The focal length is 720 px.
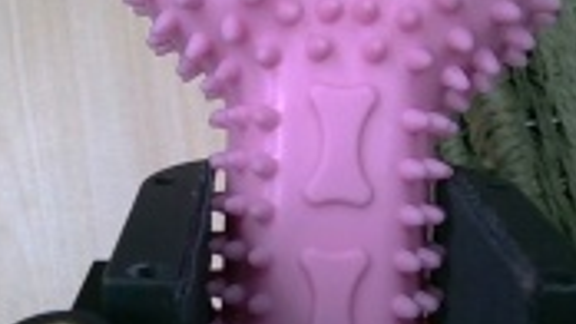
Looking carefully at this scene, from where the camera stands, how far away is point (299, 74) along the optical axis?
81 millimetres

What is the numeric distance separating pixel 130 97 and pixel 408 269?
24.0cm

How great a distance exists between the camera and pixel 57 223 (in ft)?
0.945

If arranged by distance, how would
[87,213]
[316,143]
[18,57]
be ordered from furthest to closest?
1. [18,57]
2. [87,213]
3. [316,143]

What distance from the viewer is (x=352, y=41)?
3.19 inches

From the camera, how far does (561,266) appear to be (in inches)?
2.78

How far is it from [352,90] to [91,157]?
23.4cm

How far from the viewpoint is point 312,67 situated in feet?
0.265

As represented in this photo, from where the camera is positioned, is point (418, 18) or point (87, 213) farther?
point (87, 213)

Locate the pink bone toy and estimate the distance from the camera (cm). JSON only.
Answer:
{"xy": [342, 200], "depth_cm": 7.9}

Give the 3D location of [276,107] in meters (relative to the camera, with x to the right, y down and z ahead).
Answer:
(-0.001, -0.006, 0.081)

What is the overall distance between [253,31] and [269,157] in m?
0.014

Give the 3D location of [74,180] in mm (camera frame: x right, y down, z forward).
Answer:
(-88, 7, 293)

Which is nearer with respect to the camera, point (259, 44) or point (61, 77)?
point (259, 44)

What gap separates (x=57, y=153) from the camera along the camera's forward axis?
0.297 metres

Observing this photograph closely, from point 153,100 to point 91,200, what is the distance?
49mm

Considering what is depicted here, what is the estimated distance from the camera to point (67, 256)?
284 millimetres

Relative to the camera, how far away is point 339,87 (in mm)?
80
